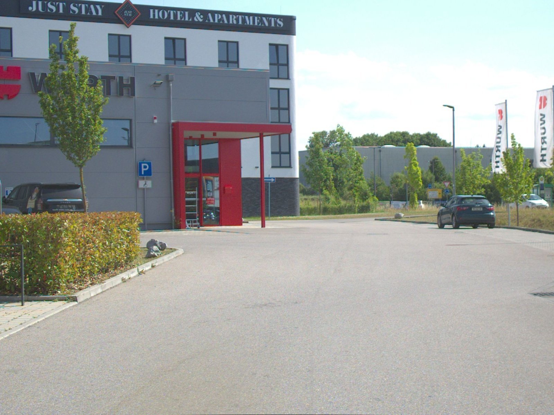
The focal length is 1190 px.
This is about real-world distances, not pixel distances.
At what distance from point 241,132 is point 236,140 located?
3.75 meters

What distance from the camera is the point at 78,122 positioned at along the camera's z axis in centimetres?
3078

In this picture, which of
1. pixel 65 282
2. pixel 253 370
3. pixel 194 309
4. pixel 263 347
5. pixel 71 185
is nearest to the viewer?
pixel 253 370

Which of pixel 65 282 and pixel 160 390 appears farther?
pixel 65 282

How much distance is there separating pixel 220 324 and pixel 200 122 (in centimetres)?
3530

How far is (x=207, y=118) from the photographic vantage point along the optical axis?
49.2 meters

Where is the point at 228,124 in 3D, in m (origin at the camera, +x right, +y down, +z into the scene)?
(-2.02, -3.41, 48.96)

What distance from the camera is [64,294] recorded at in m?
16.4

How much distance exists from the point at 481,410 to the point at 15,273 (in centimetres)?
985

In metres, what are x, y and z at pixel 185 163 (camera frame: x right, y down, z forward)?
(-3.73, -1.78, 48.50)

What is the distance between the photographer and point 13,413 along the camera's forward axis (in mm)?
7857

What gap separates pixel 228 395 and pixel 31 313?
6.30m

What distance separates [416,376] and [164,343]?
9.76 feet

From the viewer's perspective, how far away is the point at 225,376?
9524 millimetres

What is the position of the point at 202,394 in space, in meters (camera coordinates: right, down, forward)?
(-0.55, 1.37, 8.75)

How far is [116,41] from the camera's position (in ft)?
259

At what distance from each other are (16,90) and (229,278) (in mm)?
26677

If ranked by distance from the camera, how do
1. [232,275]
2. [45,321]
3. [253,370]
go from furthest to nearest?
1. [232,275]
2. [45,321]
3. [253,370]

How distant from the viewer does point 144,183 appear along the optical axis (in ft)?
157

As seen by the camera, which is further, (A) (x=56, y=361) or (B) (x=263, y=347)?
(B) (x=263, y=347)

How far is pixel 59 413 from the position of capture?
26.3 ft

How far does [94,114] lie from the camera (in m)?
30.8

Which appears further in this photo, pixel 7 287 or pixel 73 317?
pixel 7 287
